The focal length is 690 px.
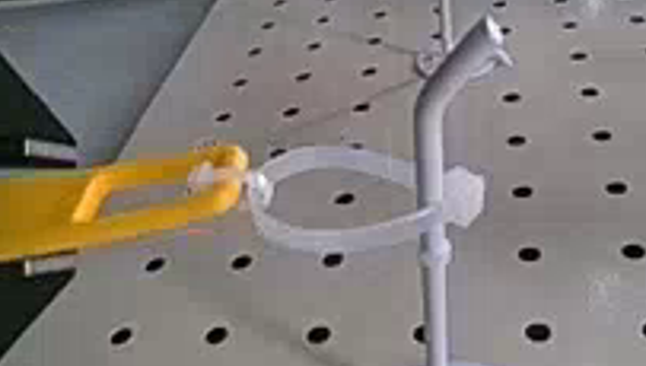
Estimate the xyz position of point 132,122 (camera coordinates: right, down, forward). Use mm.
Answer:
(-96, -31, 356)

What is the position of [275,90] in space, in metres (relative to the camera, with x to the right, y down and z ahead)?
(-0.020, -0.039, 0.298)

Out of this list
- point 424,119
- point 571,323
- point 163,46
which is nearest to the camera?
point 424,119

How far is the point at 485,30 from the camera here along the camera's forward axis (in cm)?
8.6

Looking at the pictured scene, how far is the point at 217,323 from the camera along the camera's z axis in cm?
19.5

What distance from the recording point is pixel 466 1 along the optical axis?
337mm

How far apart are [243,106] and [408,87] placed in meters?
0.069

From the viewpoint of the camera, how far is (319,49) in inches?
12.70

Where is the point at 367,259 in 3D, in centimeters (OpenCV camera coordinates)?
(1.3, 2.3, 20.6)

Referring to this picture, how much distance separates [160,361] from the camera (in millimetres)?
188

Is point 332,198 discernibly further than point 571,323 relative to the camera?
Yes

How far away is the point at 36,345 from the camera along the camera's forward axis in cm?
20.2

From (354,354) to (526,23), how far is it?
194 mm

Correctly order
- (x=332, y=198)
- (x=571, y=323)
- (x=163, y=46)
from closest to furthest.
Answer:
(x=571, y=323) → (x=332, y=198) → (x=163, y=46)

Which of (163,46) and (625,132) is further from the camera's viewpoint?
(163,46)

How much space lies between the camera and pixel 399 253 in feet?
0.672

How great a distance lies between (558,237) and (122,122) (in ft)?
0.781

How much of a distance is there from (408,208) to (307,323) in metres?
0.054

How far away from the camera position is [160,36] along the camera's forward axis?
438 mm

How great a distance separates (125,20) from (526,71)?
0.297m

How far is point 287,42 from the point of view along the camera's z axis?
1.098ft

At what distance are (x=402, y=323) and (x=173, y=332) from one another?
0.065 meters
